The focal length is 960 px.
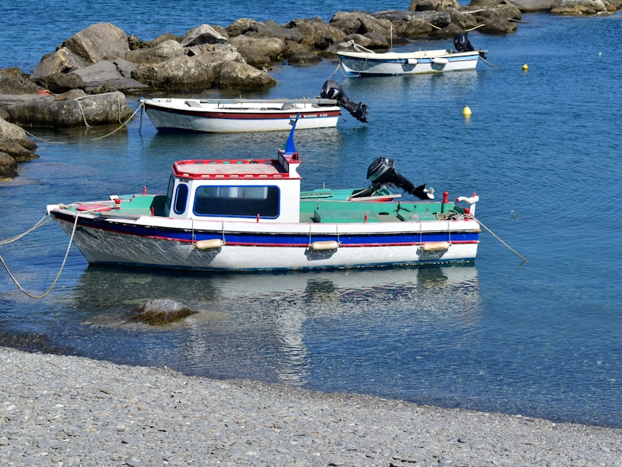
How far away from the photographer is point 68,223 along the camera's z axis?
1896cm

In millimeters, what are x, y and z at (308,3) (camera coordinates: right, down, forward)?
(-196, -16790, 69901)

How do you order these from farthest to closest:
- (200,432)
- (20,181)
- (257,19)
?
(257,19)
(20,181)
(200,432)

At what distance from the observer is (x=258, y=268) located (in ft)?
63.6

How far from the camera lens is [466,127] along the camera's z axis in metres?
33.1

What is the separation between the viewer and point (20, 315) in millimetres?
17279

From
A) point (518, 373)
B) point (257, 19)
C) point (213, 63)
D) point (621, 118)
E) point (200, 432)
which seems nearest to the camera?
point (200, 432)

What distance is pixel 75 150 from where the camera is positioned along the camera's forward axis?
30283 mm

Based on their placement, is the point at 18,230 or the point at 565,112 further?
the point at 565,112

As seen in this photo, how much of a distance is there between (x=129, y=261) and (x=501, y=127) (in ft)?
57.4

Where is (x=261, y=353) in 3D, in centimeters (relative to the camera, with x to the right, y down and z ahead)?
(-83, 199, 1585)

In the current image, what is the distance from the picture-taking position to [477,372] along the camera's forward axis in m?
15.3

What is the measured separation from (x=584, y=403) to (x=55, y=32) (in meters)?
48.3

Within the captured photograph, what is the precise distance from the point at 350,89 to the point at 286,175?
23.1m

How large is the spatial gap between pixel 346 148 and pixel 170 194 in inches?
484

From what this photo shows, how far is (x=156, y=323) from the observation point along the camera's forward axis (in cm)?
1672

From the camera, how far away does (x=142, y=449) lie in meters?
10.4

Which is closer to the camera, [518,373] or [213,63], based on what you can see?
[518,373]

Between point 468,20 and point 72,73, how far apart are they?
27.1 metres

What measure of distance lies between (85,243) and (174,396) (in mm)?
7522

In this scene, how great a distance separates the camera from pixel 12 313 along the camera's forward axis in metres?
17.4

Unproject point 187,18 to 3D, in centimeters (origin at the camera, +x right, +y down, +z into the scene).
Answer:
(-794, -1375, 6123)

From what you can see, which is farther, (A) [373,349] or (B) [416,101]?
(B) [416,101]
